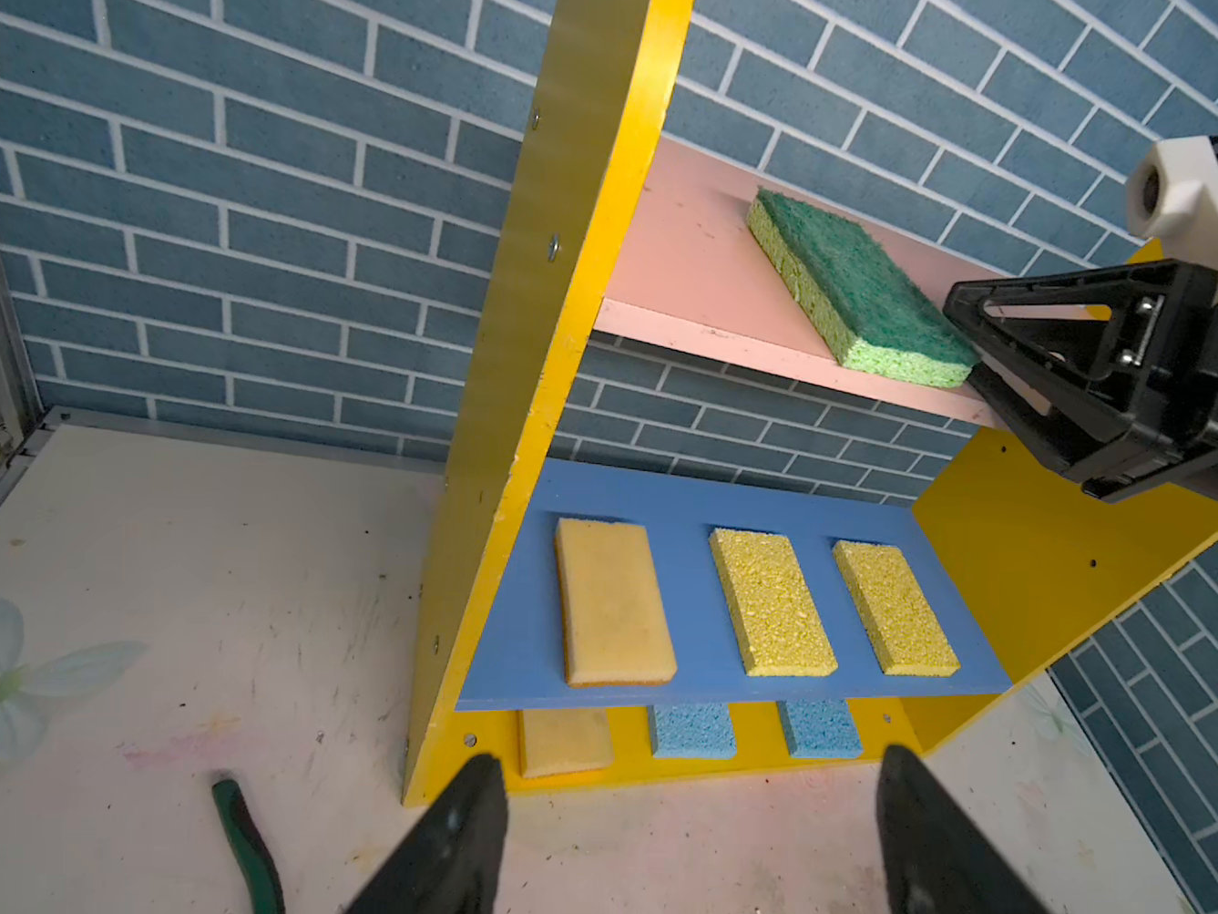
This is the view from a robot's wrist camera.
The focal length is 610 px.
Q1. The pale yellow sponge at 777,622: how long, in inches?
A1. 4.6in

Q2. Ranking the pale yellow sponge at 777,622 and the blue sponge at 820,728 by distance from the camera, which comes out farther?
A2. The blue sponge

